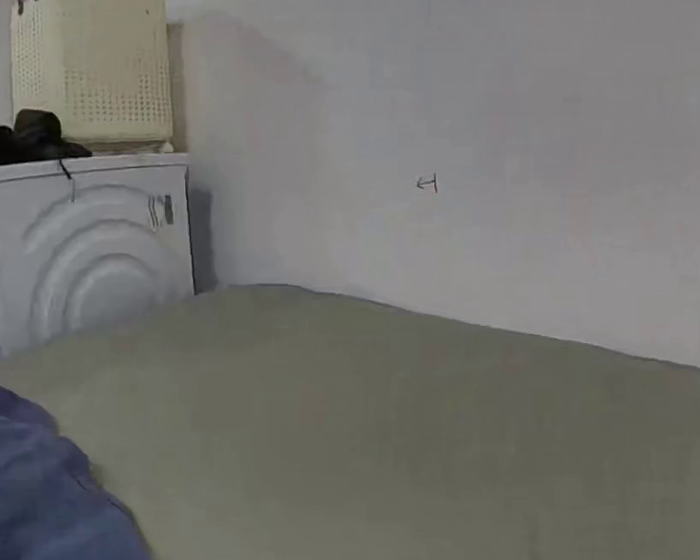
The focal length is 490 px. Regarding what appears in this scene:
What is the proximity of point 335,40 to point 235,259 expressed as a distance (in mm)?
640

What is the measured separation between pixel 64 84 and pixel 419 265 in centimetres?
90.2

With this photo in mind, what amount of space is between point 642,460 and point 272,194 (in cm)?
102.5

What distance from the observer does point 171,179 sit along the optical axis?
1149 millimetres

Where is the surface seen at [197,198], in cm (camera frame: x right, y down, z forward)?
(-43.4, -24.8, 136.3)

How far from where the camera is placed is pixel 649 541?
309 millimetres

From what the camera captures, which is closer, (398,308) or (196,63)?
(398,308)

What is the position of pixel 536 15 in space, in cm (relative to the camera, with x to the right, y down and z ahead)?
(38.0, -52.6, 84.8)

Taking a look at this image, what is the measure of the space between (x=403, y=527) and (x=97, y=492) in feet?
0.82

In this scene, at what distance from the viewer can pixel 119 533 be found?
0.916 feet

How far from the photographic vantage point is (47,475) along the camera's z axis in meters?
0.33

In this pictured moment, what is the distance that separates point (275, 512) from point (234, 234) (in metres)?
1.05

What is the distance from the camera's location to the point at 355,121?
1084mm

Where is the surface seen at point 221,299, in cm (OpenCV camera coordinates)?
(-28.3, 3.9, 105.0)

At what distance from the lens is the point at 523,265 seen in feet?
3.11

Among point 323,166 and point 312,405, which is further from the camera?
point 323,166

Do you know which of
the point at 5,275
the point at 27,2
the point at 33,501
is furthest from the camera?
the point at 27,2

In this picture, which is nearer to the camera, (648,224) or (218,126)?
(648,224)

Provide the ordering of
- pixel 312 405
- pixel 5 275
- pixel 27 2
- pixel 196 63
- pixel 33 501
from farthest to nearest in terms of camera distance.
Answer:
pixel 196 63 > pixel 27 2 > pixel 5 275 > pixel 312 405 > pixel 33 501

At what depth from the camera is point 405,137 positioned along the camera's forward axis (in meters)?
1.03

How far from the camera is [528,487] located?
0.39 meters

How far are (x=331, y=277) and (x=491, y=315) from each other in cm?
39.5

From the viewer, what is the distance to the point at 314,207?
1175mm
